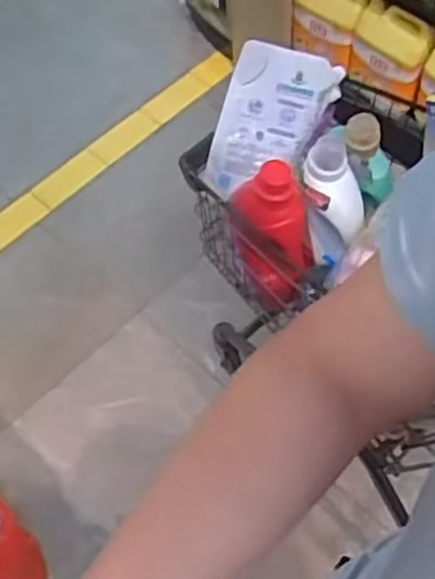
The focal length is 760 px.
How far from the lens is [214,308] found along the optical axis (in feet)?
6.143

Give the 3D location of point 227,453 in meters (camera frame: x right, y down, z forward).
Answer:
(0.006, 0.098, 0.464)

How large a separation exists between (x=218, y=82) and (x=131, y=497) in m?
1.313

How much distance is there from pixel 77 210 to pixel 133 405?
25.85 inches

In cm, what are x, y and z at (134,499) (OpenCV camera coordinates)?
(-17.3, 44.1, 164.9)

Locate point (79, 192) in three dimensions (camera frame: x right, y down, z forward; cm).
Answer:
(-38.9, -27.6, 215.0)

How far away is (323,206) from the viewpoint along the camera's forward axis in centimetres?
118.3

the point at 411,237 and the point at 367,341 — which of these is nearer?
the point at 411,237

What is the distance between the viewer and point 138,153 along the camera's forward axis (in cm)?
222.3

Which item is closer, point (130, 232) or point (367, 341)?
point (367, 341)

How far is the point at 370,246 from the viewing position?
3.373ft

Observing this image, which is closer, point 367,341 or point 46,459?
point 367,341

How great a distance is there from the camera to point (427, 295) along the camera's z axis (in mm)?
388

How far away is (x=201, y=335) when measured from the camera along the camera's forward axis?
71.40 inches

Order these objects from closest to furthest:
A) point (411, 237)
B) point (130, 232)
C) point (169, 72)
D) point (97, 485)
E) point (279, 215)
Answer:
point (411, 237), point (279, 215), point (97, 485), point (130, 232), point (169, 72)

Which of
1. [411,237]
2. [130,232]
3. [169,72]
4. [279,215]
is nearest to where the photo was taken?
[411,237]

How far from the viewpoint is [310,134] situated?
1276 mm

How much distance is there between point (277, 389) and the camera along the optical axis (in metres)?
0.461

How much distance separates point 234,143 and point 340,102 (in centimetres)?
22.8

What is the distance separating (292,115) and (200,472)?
0.874 m

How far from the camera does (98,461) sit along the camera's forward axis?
5.524 ft

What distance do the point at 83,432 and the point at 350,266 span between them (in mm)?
866

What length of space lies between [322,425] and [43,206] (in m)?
1.786
